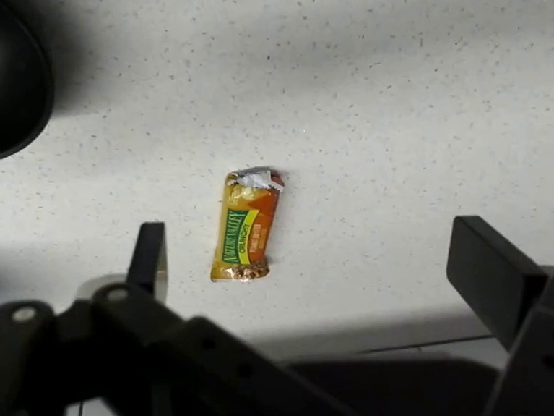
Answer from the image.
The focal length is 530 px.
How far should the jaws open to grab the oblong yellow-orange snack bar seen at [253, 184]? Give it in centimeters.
Approximately 4.0 cm.
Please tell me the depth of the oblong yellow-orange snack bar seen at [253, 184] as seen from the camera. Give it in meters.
0.400 m, roughly.
